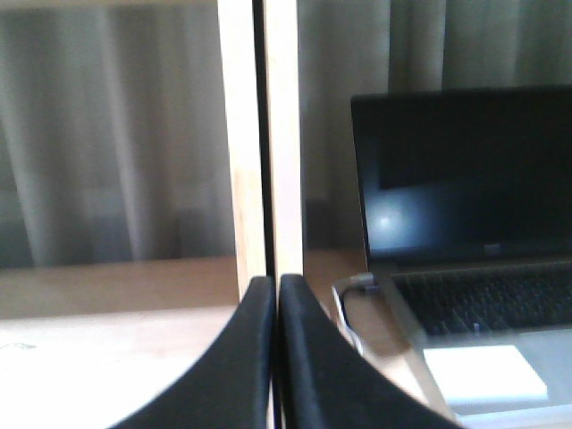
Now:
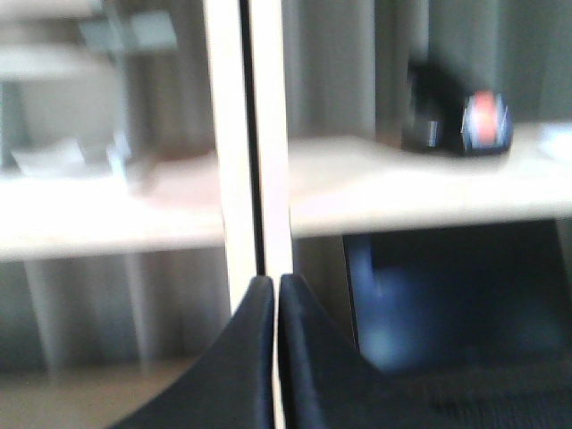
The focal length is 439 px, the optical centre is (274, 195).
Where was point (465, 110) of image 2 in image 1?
out of view
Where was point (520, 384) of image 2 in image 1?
[544, 266]
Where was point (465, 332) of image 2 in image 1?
[483, 213]
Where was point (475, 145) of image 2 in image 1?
out of view
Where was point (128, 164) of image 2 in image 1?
out of view
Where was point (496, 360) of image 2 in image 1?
[517, 244]
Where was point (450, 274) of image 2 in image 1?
[467, 153]
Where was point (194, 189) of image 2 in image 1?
out of view
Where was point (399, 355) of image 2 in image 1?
[411, 236]
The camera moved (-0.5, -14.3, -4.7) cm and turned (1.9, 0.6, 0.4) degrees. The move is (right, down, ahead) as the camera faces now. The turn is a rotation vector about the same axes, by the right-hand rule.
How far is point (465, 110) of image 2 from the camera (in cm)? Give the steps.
Same point in image 1: out of view, so can't triangulate
Estimated depth ≈ 37.0 cm
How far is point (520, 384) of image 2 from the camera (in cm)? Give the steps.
Same point in image 1: (544, 266)
Lens distortion: small
With the camera's turn undone = (544, 266) rotated by (-1.9, -0.6, -0.4) degrees = (540, 279)
Parallax in y = 279 − 384 = -105 px
Pixels from centre = 279 − 195 = 84 px
Depth = (focal length × move down − pixels from centre × move ahead) / parallax = (439 × (-14.3) − 84 × (-4.7)) / (-105) = (-6277.7 − (-394.8)) / (-105) = -5882.9 / (-105) = 56.0 cm
